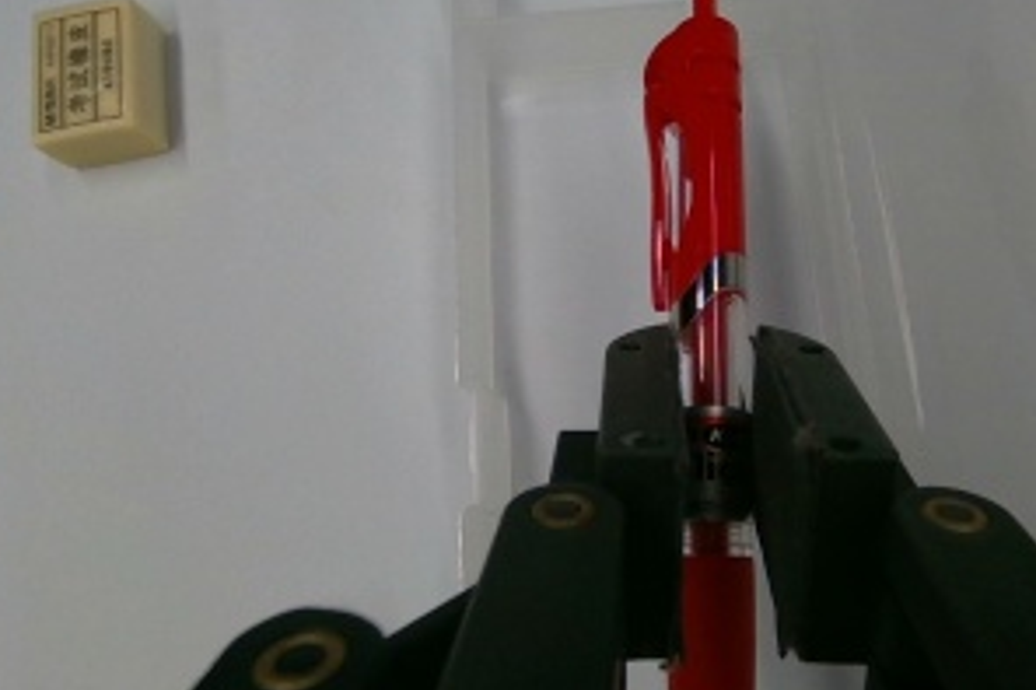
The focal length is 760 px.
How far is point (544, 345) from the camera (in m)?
0.15
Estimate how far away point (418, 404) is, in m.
0.15
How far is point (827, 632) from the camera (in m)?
0.07
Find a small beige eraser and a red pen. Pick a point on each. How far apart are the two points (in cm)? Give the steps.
Small beige eraser: pixel (99, 40), depth: about 16.2 cm
Red pen: pixel (691, 78), depth: about 9.9 cm
Offset in the image plane: about 12.6 cm
Depth offset = 16.2 - 9.9 = 6.3 cm
Straight-line distance = sqrt(offset in the image plane^2 + depth offset^2) = sqrt(12.6^2 + 6.3^2) = 14.1 cm
